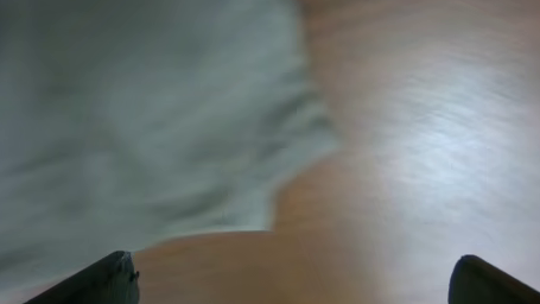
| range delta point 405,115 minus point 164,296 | -4.5 cm |
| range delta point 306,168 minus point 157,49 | 3.7 cm |
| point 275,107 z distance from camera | 18.5 cm |
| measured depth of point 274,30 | 16.6 cm |
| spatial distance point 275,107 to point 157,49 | 5.9 cm |
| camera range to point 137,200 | 20.3 cm |
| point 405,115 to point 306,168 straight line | 5.8 cm |
